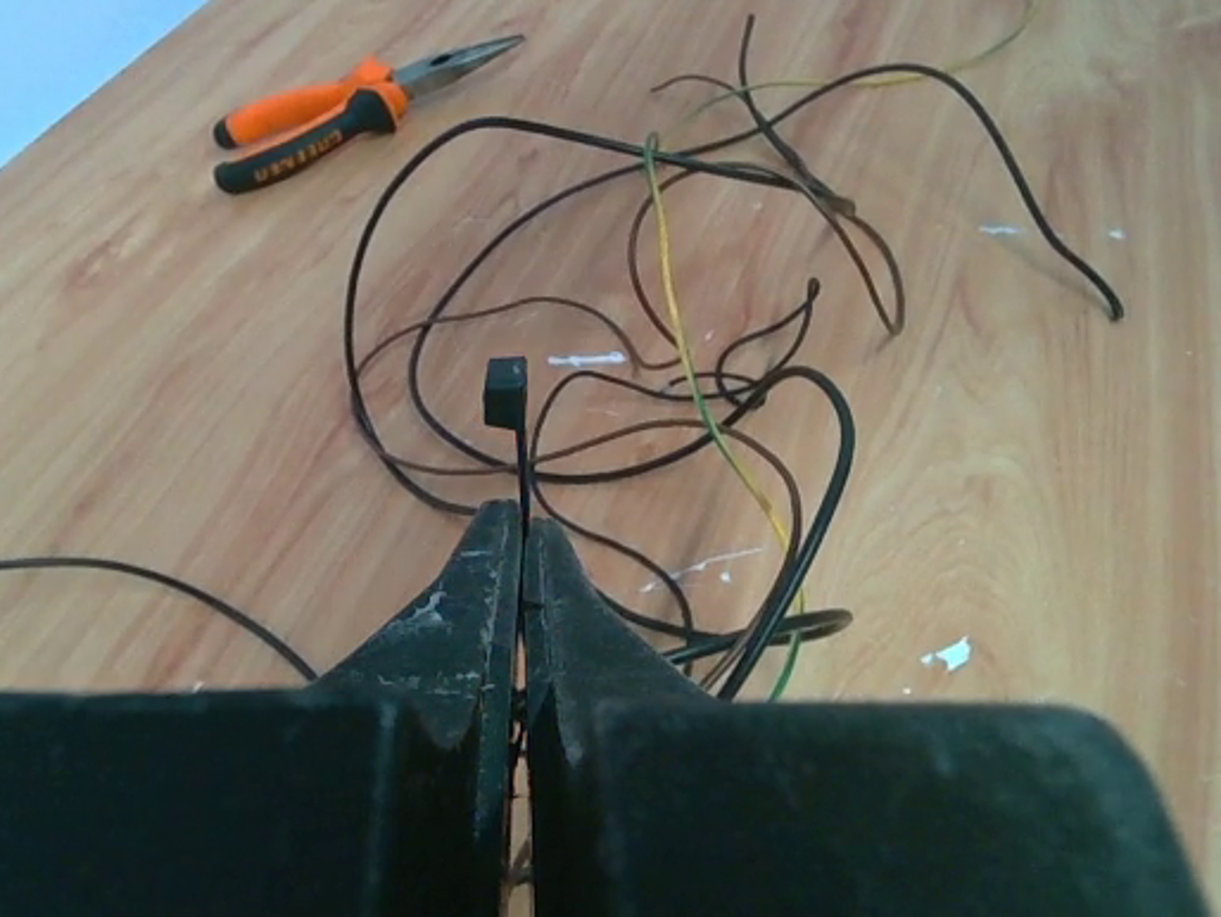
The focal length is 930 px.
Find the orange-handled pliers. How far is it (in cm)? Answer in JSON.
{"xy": [300, 124], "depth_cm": 45.9}
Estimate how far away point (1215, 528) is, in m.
0.22
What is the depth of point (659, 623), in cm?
23.3
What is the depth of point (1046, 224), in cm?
28.2
